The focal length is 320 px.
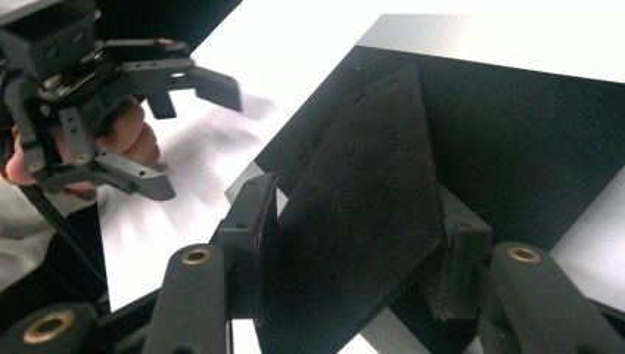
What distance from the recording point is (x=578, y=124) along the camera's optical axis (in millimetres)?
102

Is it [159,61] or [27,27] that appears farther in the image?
[159,61]

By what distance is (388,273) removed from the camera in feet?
0.237

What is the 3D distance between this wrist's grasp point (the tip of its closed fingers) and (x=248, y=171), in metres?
0.103

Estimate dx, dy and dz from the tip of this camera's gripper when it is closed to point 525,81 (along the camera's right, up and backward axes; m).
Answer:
(0.072, 0.042, -0.008)

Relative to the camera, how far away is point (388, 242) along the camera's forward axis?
78 mm

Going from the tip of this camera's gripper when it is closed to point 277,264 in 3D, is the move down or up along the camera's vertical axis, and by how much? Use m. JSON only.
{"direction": "down", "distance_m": 0.018}

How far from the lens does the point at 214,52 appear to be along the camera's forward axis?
41.5cm

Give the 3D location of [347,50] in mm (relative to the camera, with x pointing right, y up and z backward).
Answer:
(26, 94, -238)

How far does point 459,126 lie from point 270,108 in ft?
0.512

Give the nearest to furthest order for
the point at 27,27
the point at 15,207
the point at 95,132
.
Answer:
the point at 27,27
the point at 95,132
the point at 15,207

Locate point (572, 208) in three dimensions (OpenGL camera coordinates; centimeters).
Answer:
(7.0, -0.9, -8.5)

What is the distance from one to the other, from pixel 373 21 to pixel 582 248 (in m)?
0.203

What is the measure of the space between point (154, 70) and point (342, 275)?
199mm

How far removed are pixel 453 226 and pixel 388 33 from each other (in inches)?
7.13

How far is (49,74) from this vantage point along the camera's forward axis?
19.1 cm

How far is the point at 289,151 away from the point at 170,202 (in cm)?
12.3

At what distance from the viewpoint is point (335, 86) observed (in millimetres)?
199

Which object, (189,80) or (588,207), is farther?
(189,80)

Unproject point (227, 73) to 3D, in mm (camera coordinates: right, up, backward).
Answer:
(-91, 112, -346)

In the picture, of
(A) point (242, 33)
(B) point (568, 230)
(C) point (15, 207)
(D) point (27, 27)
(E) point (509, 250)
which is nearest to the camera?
(E) point (509, 250)

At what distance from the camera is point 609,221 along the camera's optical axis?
0.096 metres

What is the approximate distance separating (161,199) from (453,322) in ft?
0.504

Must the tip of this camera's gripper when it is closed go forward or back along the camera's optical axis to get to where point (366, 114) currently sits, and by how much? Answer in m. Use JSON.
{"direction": "forward", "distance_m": 0.037}

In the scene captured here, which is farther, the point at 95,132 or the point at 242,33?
the point at 242,33

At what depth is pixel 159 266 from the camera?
0.690 feet

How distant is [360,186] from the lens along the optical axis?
0.319 feet
